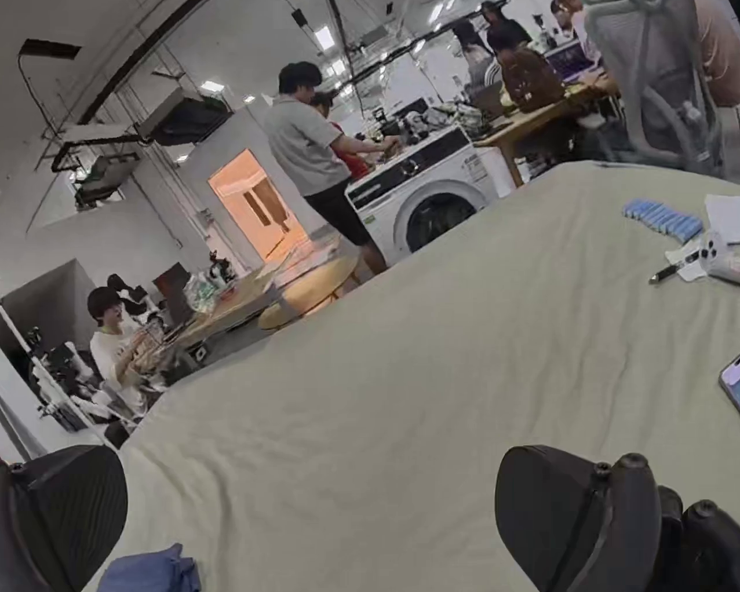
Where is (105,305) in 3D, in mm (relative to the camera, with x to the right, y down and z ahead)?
(-1509, 65, 1477)

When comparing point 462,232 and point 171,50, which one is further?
point 171,50

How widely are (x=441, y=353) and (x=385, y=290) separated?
0.439 meters

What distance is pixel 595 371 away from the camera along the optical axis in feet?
1.204

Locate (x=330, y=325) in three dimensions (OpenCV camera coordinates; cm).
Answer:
(-12.1, 9.2, 100.2)

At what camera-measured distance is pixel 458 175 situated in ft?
4.312

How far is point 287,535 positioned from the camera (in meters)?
0.383

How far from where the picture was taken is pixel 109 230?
4.372 metres

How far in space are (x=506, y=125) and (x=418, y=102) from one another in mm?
6466

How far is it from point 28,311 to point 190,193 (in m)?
3.849

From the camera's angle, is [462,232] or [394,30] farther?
[394,30]

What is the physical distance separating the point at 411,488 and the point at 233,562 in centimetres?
29.4

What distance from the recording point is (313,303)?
1760 mm

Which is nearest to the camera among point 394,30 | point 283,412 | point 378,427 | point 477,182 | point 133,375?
point 378,427

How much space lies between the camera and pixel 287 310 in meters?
1.545

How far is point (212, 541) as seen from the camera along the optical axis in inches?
16.12

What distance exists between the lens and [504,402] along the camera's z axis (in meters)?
0.423

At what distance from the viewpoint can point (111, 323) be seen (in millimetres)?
1508

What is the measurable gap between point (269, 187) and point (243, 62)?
321.4 centimetres

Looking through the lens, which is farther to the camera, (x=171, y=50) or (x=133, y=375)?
(x=171, y=50)

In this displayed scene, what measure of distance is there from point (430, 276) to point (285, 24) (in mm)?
7799

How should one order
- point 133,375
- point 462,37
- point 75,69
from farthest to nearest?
point 75,69
point 462,37
point 133,375

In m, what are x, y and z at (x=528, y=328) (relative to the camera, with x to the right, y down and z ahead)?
(0.266, 0.053, 0.516)
